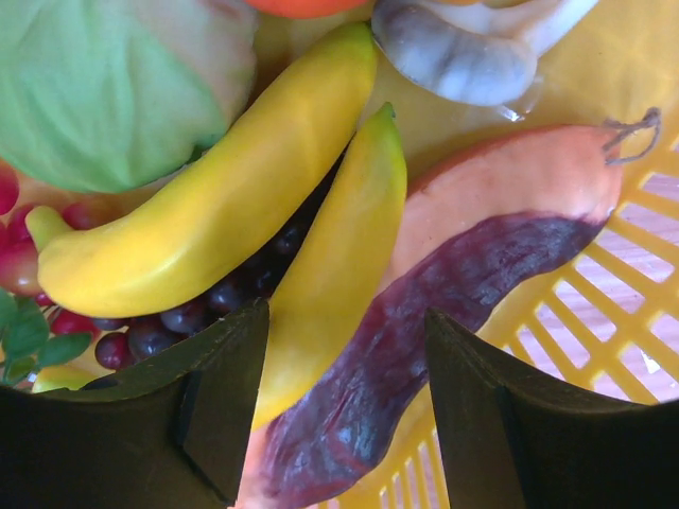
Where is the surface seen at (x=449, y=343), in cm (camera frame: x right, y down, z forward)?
(2.6, 2.2, 10.6)

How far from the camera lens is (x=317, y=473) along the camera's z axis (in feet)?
0.693

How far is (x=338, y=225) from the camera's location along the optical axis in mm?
142

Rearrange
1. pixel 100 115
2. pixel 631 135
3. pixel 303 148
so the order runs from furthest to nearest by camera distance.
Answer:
1. pixel 631 135
2. pixel 303 148
3. pixel 100 115

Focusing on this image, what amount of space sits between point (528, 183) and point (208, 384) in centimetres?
14.5

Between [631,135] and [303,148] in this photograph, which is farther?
[631,135]

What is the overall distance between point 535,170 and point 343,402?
13.5cm

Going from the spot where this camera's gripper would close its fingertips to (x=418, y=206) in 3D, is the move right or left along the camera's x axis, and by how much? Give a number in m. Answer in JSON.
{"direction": "right", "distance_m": 0.030}

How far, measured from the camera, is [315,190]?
159 millimetres

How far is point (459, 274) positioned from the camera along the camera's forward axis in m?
0.185

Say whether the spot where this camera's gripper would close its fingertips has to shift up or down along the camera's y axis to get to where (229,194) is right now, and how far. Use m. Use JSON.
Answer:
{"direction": "up", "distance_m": 0.039}

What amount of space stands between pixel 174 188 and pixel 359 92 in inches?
2.80

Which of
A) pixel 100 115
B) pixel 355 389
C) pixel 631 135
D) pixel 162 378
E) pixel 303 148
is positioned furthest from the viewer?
pixel 355 389

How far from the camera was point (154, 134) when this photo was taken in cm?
12.3

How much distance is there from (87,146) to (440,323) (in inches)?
4.51

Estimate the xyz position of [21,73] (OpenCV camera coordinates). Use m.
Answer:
(-0.084, -0.048, 0.106)

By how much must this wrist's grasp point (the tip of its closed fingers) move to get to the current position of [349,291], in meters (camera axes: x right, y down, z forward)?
(0.002, -0.007, -0.003)

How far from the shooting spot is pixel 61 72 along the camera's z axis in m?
0.107

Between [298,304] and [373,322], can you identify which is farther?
[373,322]

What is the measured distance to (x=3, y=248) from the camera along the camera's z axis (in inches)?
6.87

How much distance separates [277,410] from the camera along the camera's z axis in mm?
154

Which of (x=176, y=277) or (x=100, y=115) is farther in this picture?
(x=176, y=277)

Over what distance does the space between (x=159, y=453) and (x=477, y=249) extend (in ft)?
0.489

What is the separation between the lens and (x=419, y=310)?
0.190 meters

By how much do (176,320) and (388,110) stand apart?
0.374 feet

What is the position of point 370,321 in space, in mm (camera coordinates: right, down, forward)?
(11, 29, 189)

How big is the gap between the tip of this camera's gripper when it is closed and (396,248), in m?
0.042
